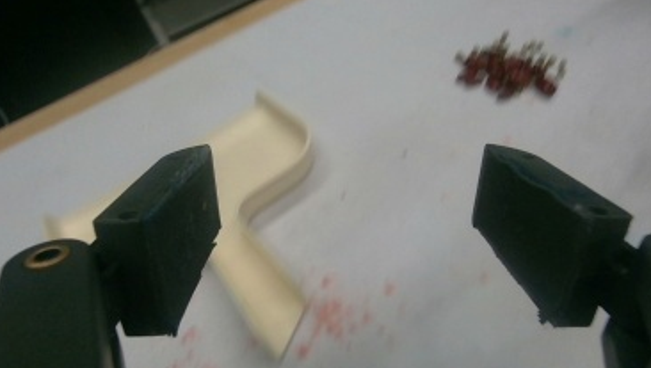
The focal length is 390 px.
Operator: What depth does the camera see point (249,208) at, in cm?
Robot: Approximately 24 cm
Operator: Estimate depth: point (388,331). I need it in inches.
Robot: Approximately 7 in
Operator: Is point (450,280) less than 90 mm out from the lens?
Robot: Nope
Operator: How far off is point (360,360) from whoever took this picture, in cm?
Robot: Approximately 17 cm
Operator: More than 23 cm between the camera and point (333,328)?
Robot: Nope
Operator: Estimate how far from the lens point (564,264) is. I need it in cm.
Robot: Approximately 8 cm
